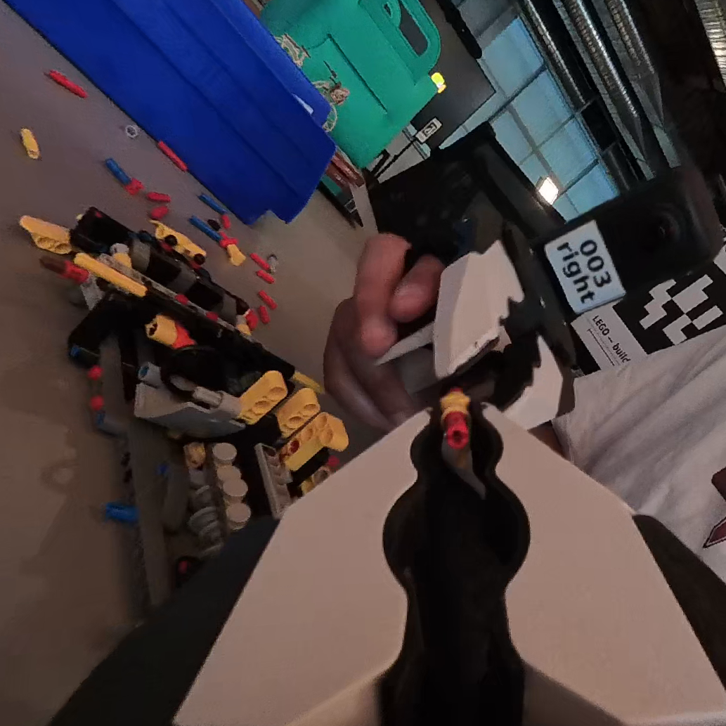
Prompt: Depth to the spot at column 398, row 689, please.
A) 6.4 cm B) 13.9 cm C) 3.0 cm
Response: A

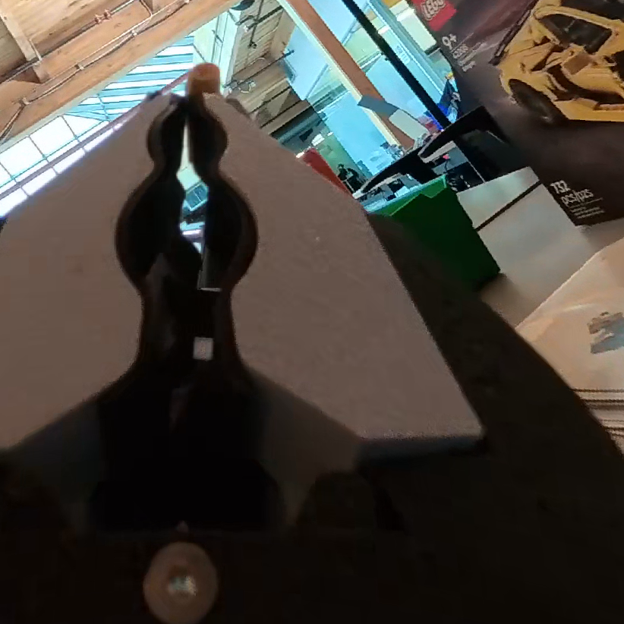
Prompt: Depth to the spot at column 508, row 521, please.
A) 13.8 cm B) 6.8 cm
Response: B

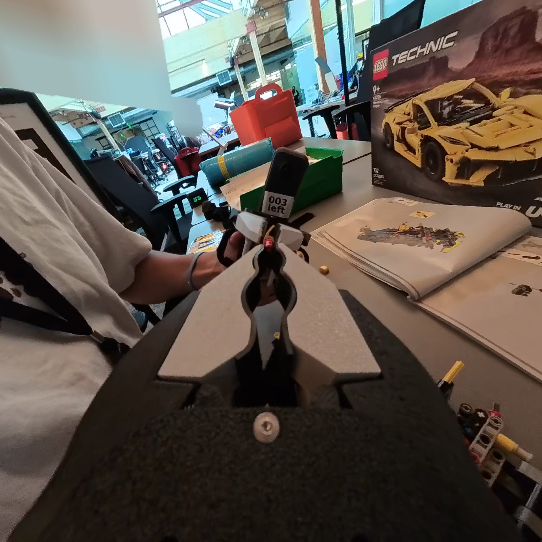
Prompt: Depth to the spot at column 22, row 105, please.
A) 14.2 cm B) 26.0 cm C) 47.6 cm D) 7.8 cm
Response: C

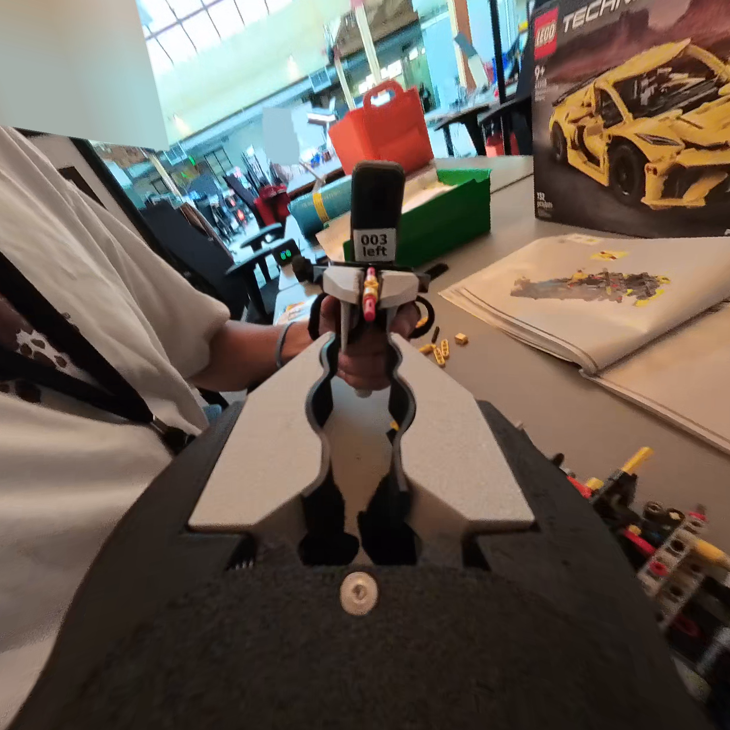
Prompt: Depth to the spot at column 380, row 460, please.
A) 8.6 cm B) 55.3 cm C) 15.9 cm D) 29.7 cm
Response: D

